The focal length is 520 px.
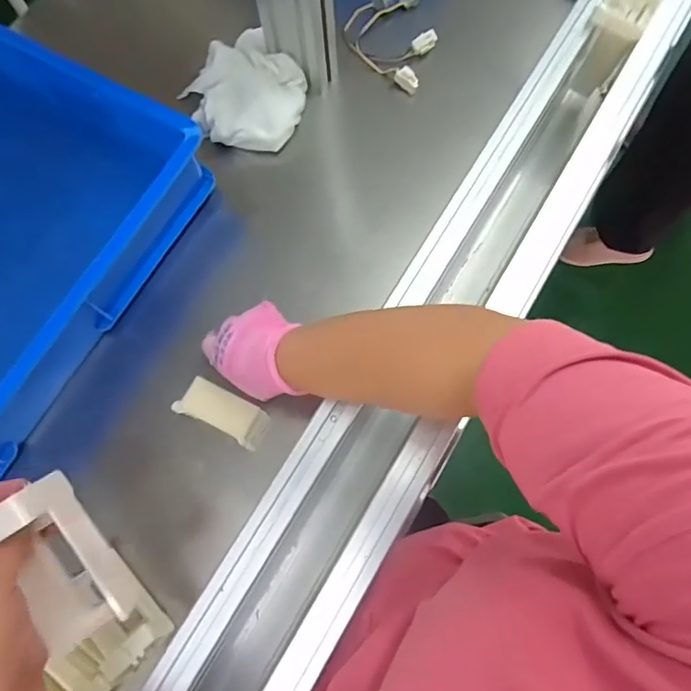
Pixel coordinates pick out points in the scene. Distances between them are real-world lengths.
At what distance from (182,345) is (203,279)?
0.287ft

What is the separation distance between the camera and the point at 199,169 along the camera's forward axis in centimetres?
60.1

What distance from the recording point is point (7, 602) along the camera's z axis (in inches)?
11.39

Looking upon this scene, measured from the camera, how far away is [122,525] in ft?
1.847

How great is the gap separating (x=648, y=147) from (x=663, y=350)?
0.567 m

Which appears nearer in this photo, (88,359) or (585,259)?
(88,359)

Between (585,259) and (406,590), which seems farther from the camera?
(585,259)

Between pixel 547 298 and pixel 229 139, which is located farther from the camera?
pixel 547 298

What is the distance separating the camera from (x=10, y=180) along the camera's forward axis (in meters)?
0.726

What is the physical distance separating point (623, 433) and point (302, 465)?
25.4 centimetres

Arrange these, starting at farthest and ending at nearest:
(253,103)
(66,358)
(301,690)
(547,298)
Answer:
1. (547,298)
2. (253,103)
3. (66,358)
4. (301,690)

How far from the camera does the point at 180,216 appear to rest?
0.607 metres

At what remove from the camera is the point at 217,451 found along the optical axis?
603 mm

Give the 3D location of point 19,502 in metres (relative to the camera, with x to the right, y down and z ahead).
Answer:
(-0.180, 0.087, 0.288)

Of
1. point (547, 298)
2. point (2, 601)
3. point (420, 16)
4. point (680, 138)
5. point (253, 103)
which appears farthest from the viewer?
point (547, 298)

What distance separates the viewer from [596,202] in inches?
52.89

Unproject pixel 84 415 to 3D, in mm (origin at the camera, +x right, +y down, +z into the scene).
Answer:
(-286, 77, 571)

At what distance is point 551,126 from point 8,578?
64.6cm

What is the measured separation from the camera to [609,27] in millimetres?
523

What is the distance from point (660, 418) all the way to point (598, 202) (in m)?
1.310

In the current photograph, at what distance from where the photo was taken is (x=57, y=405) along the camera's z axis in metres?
0.555

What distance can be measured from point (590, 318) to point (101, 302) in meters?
1.210

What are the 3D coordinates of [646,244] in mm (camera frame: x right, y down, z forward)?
(833, -280, 1443)
